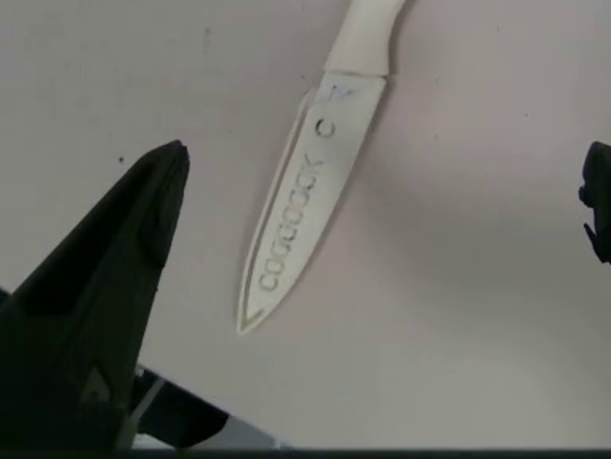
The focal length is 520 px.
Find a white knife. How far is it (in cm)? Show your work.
Position in the image: (311, 195)
Edge pixels: (312, 90), (374, 116)
Apparent span = sqrt((374 - 312)^2 + (116 - 90)^2) = 67 px
Actual span ≈ 2.5 cm
Distance = focal length * actual span / apparent span = 520 * 2.5 / 67 = 19.4 cm
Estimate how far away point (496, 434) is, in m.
0.21
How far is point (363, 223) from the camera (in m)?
0.20
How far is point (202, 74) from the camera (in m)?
0.20
